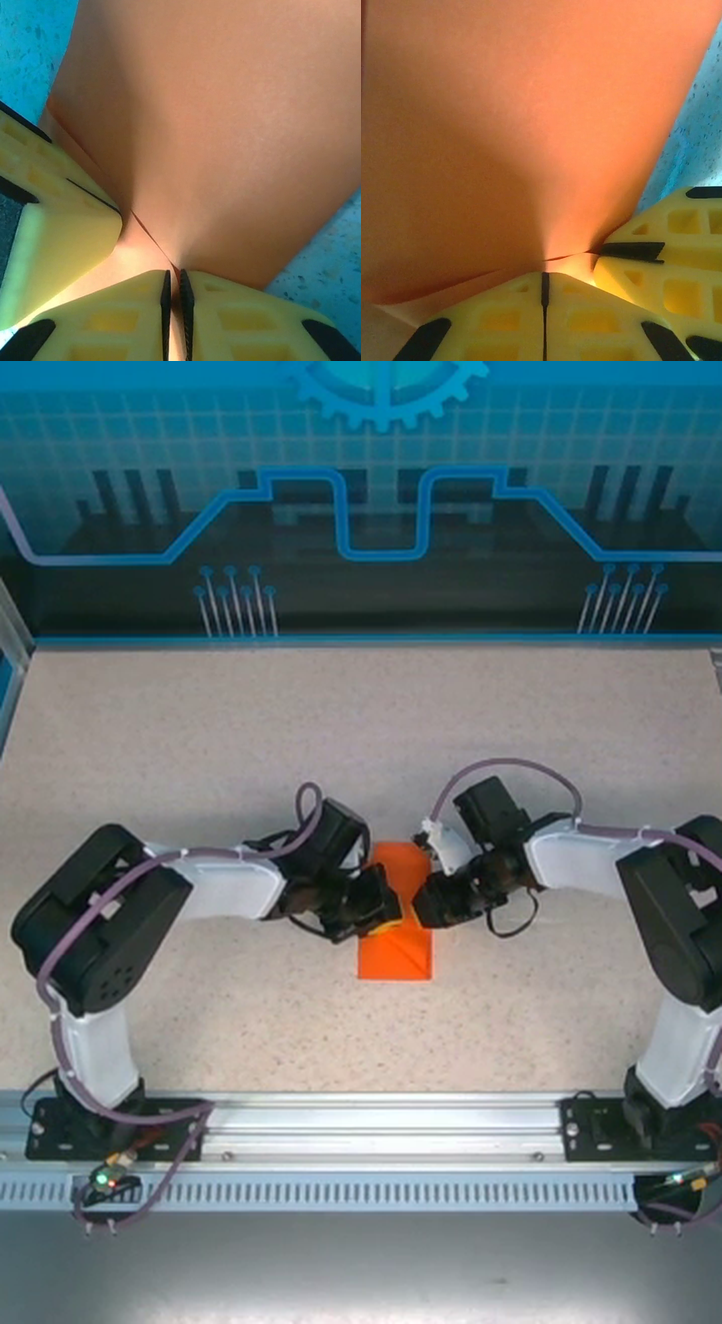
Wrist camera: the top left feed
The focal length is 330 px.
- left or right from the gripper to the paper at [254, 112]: right
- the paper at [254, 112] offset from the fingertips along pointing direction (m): 0.008
